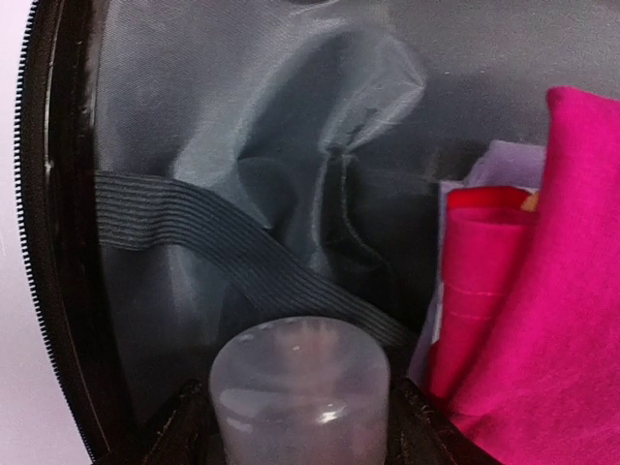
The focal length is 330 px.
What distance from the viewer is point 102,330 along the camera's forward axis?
9.0 centimetres

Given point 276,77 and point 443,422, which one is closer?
point 443,422

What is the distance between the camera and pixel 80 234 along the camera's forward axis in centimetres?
8.3

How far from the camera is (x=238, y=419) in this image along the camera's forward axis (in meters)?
0.07

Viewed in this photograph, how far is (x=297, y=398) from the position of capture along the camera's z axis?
0.07 metres

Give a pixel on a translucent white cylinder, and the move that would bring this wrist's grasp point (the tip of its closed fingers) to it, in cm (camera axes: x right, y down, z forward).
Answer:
(301, 388), offset (0.1, -1.5, -2.3)

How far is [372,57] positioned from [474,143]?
0.161 feet

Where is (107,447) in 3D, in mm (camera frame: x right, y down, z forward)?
(-74, 84, 92)

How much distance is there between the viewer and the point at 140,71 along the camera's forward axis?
0.09 metres

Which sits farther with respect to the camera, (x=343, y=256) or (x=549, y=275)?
(x=343, y=256)

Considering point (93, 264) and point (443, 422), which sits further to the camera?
point (93, 264)

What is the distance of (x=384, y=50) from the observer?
0.11 meters

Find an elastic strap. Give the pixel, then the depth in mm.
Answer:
(195,228), 102 mm

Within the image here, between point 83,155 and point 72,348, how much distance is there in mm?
61

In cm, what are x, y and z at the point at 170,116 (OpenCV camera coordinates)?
(-4.1, -3.5, 9.5)

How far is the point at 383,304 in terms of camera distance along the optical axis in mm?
112

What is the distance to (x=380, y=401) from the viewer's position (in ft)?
0.23

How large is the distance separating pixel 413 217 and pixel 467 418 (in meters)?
0.07

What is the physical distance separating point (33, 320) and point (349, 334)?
0.320 ft
